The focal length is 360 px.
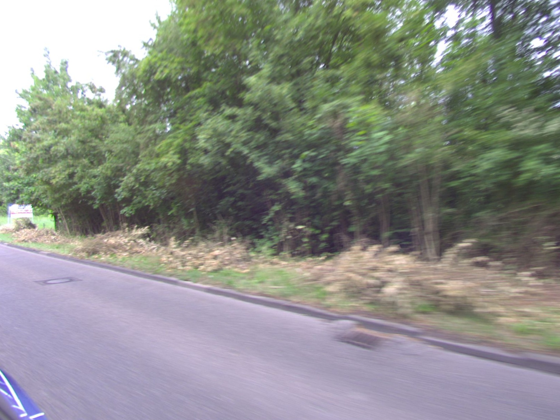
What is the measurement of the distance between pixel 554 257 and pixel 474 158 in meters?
2.33

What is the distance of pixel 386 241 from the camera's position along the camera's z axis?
9844 millimetres

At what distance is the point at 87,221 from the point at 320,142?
1753 centimetres

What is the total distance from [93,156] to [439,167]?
15.4 metres

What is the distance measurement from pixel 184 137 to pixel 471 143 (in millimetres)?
7267

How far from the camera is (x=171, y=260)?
29.9 ft

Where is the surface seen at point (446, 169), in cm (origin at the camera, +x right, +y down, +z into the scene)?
(366, -86, 771)

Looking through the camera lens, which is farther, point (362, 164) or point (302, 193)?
point (302, 193)

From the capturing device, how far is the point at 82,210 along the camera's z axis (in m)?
21.6

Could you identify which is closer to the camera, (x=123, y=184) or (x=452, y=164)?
(x=452, y=164)

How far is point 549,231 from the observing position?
5.98m

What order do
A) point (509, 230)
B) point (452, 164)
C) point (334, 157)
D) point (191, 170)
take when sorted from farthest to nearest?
point (191, 170)
point (334, 157)
point (452, 164)
point (509, 230)

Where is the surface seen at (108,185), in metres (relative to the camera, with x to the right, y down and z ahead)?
(-7.31, -1.00, 15.37)

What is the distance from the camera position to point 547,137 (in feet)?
20.1

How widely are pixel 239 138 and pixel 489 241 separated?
5.96m

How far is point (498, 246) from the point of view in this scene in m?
6.98

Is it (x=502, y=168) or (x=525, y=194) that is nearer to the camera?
(x=525, y=194)

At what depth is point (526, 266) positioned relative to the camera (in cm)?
609

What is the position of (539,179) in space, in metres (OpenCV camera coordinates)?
(5.21, -0.60, 6.99)

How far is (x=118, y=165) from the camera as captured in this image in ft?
47.6

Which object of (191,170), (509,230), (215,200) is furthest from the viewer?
(215,200)

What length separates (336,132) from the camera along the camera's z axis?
8.38 metres

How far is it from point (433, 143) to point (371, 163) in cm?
142
